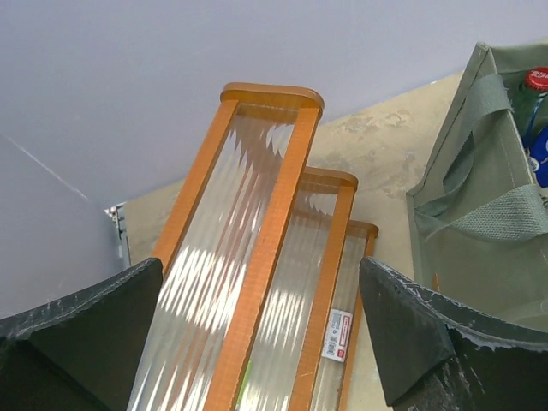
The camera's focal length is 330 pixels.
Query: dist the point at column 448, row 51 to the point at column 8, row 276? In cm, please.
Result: Approx. 81 cm.
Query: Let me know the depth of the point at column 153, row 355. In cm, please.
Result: Approx. 25 cm.
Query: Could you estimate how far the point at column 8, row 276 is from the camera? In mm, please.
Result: Approx. 395 mm.
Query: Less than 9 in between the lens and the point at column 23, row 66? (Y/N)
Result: N.
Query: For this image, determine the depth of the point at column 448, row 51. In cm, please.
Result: Approx. 65 cm.
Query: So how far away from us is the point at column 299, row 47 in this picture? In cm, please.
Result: Approx. 54 cm.
